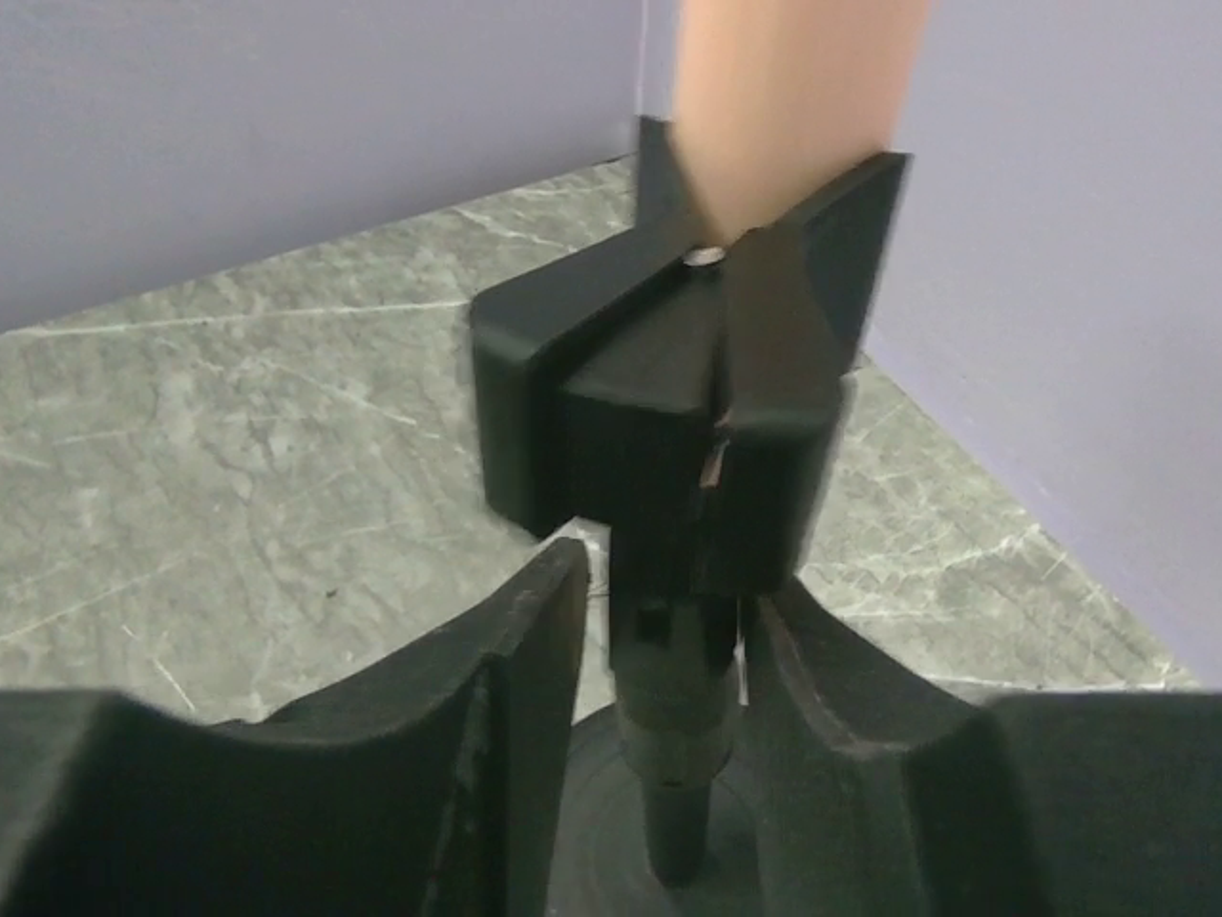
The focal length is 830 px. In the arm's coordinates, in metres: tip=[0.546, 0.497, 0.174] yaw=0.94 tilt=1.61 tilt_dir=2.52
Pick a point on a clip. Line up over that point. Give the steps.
Clip: at (688, 411)
Going straight down, the gripper lands at: (659, 558)
Error right in the image ≈ 0.005 m
Error up in the image ≈ -0.027 m (measured in the arm's xy plane; from this camera angle, the point appears above the landing spot)
Image right, in the arm's axes = (cos(yaw), sin(yaw)) = (cos(0.94), sin(0.94)) = (0.590, 0.808)
Image up, in the arm's axes = (-sin(yaw), cos(yaw)) = (-0.808, 0.590)
Move = error right * image right + error up * image up = 0.005 * (0.590, 0.808) + (-0.027) * (-0.808, 0.590) = (0.025, -0.012) m
New position = tip + move = (0.546, 0.497) + (0.025, -0.012) = (0.571, 0.485) m
Distance to move = sqrt(0.025^2 + (-0.012)^2) = 0.028 m
Lined up to begin with (within 0.02 m)? 0.028 >= 0.02, so no
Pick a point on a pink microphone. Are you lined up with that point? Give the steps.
Pink microphone: at (793, 106)
Going straight down, the gripper lands at: (659, 558)
Error right in the image ≈ 0.018 m
Error up in the image ≈ 0.019 m
Image right, in the arm's axes = (cos(yaw), sin(yaw)) = (cos(0.94), sin(0.94)) = (0.590, 0.808)
Image up, in the arm's axes = (-sin(yaw), cos(yaw)) = (-0.808, 0.590)
Move = error right * image right + error up * image up = 0.018 * (0.590, 0.808) + 0.019 * (-0.808, 0.590) = (-0.005, 0.026) m
New position = tip + move = (0.546, 0.497) + (-0.005, 0.026) = (0.541, 0.523) m
Distance to move = sqrt((-0.005)^2 + 0.026^2) = 0.026 m
Lined up (within 0.02 m)? 0.026 >= 0.02, so no
